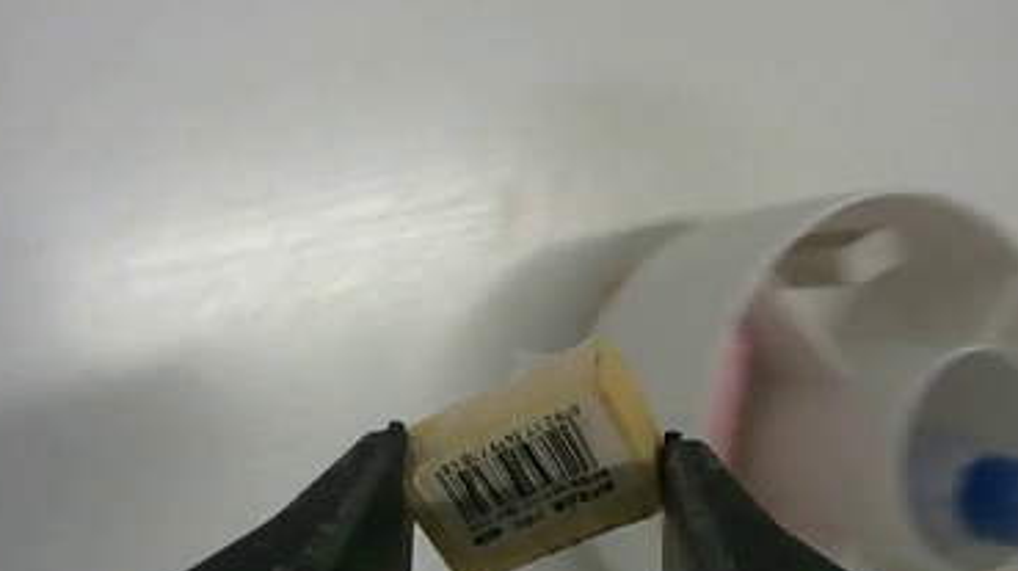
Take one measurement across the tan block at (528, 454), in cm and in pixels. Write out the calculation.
True span: about 2.3 cm
Endpoints: (500, 386), (567, 547)
Apparent span = sqrt((567 - 500)^2 + (547 - 386)^2) = 174 px
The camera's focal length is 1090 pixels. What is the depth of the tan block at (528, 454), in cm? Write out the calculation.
Depth = focal length * true span / apparent span = 1090 * 2.3 / 174 = 14.4 cm
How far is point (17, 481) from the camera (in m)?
0.28
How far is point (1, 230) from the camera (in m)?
0.28
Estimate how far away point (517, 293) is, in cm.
34.9
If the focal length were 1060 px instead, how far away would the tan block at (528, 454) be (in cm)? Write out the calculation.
Depth = focal length * true span / apparent span = 1060 * 2.3 / 174 = 14.0 cm
